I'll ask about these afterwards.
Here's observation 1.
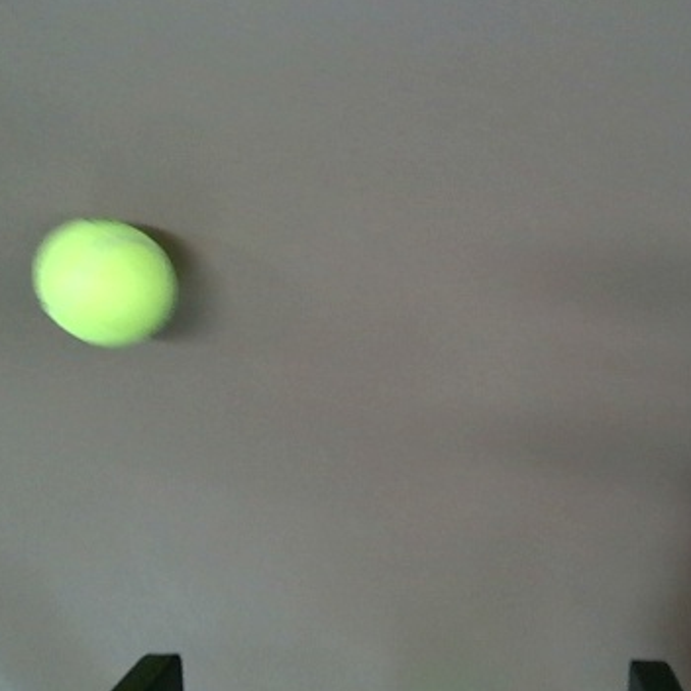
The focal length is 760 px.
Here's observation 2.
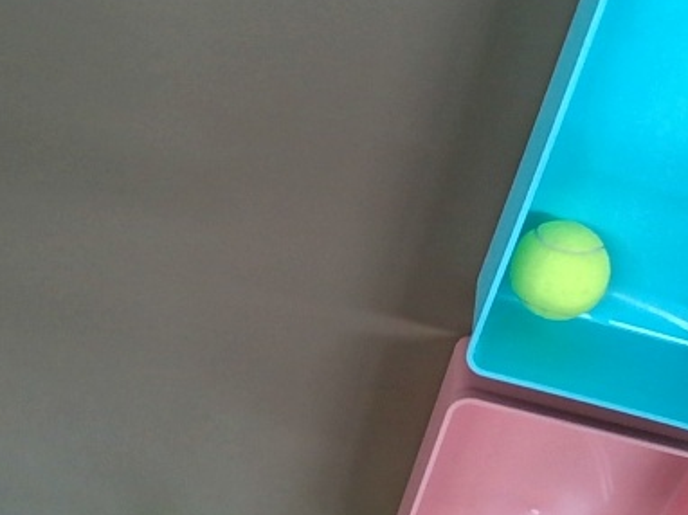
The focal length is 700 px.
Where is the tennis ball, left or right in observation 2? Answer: right
